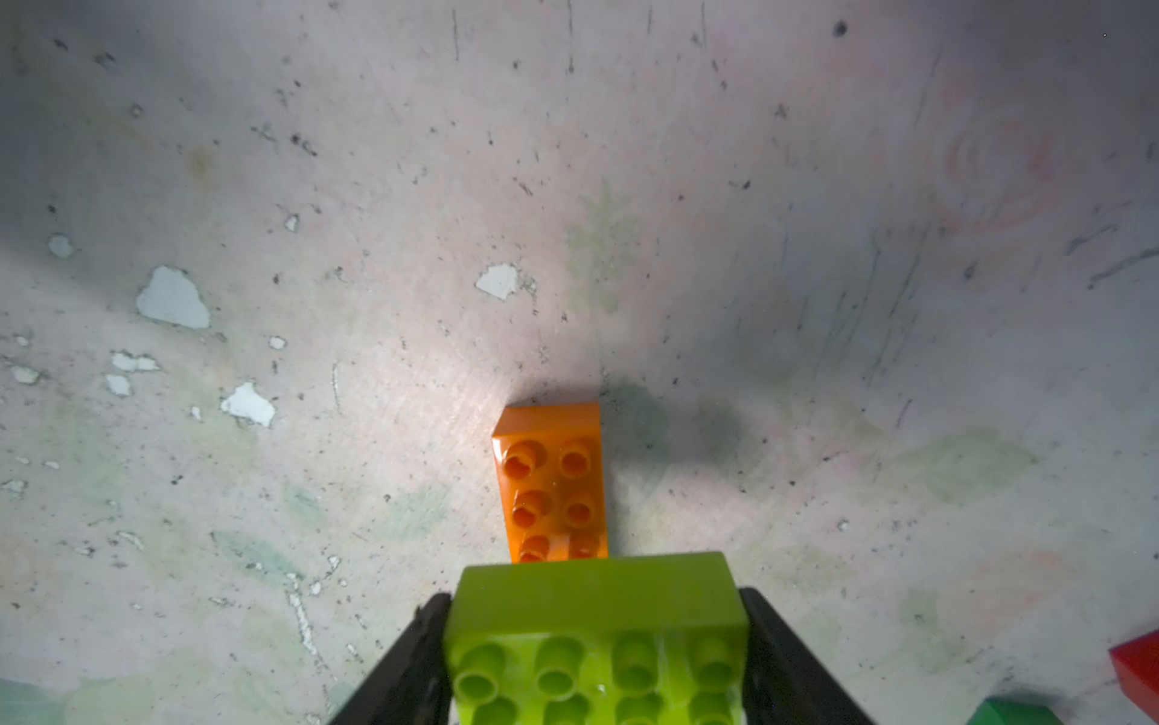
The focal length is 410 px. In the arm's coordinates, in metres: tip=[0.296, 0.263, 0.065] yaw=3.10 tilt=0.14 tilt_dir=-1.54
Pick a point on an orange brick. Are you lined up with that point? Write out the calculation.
Orange brick: pixel (545, 441)
Going straight down, the gripper lands at: (587, 605)
Offset right in the picture ≈ -0.011 m
Offset up in the picture ≈ 0.030 m
Picture right, in the arm's axes = (cos(yaw), sin(yaw)) = (cos(3.10), sin(3.10)) = (-0.999, 0.042)
Picture up, in the arm's axes = (-sin(yaw), cos(yaw)) = (-0.042, -0.999)
Move = offset right × picture right + offset up × picture up = -0.011 × (-0.999, 0.042) + 0.030 × (-0.042, -0.999) = (0.010, -0.030) m
New position = tip + move = (0.296, 0.263) + (0.010, -0.030) = (0.306, 0.233) m
Distance to move = √(0.010² + (-0.030)²) = 0.032 m
Lined up (within 0.02 m)? 0.032 ≥ 0.02, so no
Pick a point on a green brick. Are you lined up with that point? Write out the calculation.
Green brick: pixel (585, 640)
Going straight down, the gripper lands at: (587, 605)
Offset right in the picture ≈ -0.001 m
Offset up in the picture ≈ 0.015 m (as if seen from straight overhead; perspective puts the point's pixel below the landing spot)
Picture right, in the arm's axes = (cos(yaw), sin(yaw)) = (cos(3.10), sin(3.10)) = (-0.999, 0.042)
Picture up, in the arm's axes = (-sin(yaw), cos(yaw)) = (-0.042, -0.999)
Move = offset right × picture right + offset up × picture up = -0.001 × (-0.999, 0.042) + 0.015 × (-0.042, -0.999) = (0.000, -0.015) m
New position = tip + move = (0.296, 0.263) + (0.000, -0.015) = (0.296, 0.248) m
Distance to move = √(0.000² + (-0.015)²) = 0.015 m
Lined up (within 0.02 m)? 0.015 < 0.02, so yes
